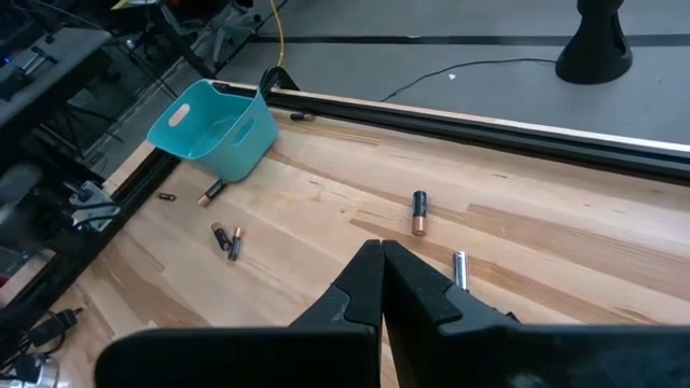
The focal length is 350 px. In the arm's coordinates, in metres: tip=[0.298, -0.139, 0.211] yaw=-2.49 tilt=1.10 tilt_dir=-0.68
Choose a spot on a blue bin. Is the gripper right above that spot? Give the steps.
Blue bin: at (226, 139)
Going straight down, the gripper lands at: (488, 387)
Offset right in the picture ≈ -0.260 m
Offset up in the picture ≈ 0.301 m
Picture right, in the arm's axes = (cos(yaw), sin(yaw)) = (cos(-2.49), sin(-2.49)) = (-0.795, -0.606)
Picture up, in the arm's axes = (-sin(yaw), cos(yaw)) = (0.606, -0.795)
Move = offset right × picture right + offset up × picture up = -0.260 × (-0.795, -0.606) + 0.301 × (0.606, -0.795) = (0.389, -0.082) m
New position = tip + move = (0.298, -0.139) + (0.389, -0.082) = (0.687, -0.221) m
Distance to move = √(0.389² + (-0.082)²) = 0.398 m
Lined up (within 0.02 m)? 0.398 ≥ 0.02, so no
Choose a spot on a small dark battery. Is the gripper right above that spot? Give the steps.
Small dark battery: at (421, 195)
Going straight down, the gripper lands at: (488, 387)
Offset right in the picture ≈ -0.026 m
Offset up in the picture ≈ 0.181 m
Picture right, in the arm's axes = (cos(yaw), sin(yaw)) = (cos(-2.49), sin(-2.49)) = (-0.795, -0.606)
Picture up, in the arm's axes = (-sin(yaw), cos(yaw)) = (0.606, -0.795)
Move = offset right × picture right + offset up × picture up = -0.026 × (-0.795, -0.606) + 0.181 × (0.606, -0.795) = (0.130, -0.128) m
New position = tip + move = (0.298, -0.139) + (0.130, -0.128) = (0.428, -0.267) m
Distance to move = √(0.130² + (-0.128)²) = 0.182 m
Lined up (within 0.02 m)? 0.182 ≥ 0.02, so no
